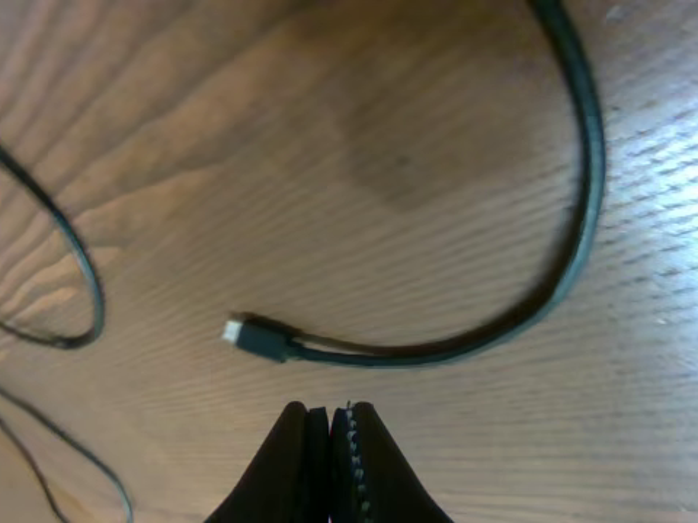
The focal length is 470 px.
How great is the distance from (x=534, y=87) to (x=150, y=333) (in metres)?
0.194

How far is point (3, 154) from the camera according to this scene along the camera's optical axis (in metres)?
0.183

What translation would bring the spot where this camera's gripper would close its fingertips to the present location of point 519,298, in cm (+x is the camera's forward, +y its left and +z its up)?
(2.8, -4.9, 2.4)

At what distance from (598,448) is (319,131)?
0.406ft

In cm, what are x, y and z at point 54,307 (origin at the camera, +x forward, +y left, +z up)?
(24.9, 16.0, -2.5)

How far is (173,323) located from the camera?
0.672 feet

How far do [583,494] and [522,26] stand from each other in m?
0.148

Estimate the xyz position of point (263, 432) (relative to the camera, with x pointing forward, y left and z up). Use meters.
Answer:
(0.230, 0.042, -0.084)

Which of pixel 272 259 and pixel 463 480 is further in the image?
pixel 463 480

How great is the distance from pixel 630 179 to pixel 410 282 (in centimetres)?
6.0

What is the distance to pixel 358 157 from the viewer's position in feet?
0.388

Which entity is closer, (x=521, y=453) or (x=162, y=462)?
(x=521, y=453)

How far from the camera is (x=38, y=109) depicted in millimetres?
158

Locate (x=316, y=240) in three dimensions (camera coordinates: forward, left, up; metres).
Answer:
(0.141, 0.010, 0.006)

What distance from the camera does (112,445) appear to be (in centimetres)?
35.4

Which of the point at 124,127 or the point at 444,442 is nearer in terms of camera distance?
the point at 124,127

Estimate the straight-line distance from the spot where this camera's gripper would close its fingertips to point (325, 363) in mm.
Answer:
80

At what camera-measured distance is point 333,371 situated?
176 mm

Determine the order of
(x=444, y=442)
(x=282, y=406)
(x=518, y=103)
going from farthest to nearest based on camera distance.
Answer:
(x=282, y=406) > (x=444, y=442) > (x=518, y=103)

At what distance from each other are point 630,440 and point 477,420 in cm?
4.4

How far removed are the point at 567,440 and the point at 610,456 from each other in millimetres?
12

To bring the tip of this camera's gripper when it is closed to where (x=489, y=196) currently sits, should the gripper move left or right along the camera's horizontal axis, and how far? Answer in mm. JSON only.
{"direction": "right", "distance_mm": 37}

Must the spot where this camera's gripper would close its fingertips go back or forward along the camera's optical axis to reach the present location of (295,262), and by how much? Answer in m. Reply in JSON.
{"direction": "forward", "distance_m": 0.055}

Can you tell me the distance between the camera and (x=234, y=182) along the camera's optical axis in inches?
5.52

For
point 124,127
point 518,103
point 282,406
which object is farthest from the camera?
point 282,406

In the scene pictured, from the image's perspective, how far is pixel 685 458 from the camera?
133mm

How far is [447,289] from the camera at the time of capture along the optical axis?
0.432 feet
